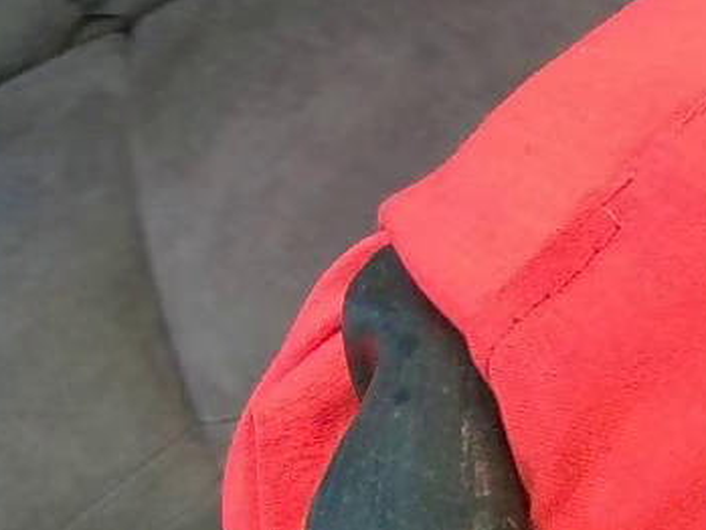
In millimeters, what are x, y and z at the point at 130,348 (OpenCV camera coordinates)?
(-141, 54, 548)

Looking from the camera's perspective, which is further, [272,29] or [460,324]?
[272,29]

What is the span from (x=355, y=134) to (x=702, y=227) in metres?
0.499

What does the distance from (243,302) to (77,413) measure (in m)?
0.124

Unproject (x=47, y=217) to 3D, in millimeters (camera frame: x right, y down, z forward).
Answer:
(-223, -35, 634)

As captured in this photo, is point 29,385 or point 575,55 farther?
point 29,385

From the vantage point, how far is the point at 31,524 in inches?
20.62

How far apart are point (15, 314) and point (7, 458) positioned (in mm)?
99

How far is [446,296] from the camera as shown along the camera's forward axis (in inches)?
2.65

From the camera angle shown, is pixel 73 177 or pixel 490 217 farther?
pixel 73 177

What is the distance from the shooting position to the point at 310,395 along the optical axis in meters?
0.101

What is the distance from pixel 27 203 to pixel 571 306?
651 millimetres

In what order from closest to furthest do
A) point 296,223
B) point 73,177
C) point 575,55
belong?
point 575,55 → point 296,223 → point 73,177

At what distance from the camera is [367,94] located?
56.6 centimetres

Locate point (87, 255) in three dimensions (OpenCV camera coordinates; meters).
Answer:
(-0.183, -0.007, 0.597)

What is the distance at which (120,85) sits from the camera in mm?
754

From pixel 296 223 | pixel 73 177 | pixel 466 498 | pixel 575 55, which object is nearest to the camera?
pixel 466 498

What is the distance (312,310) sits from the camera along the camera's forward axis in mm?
109

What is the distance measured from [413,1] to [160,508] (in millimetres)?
394

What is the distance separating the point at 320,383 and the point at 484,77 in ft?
1.504

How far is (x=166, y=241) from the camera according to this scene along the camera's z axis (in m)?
0.578

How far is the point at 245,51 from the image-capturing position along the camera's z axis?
672mm

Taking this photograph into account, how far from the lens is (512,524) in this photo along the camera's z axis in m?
0.055
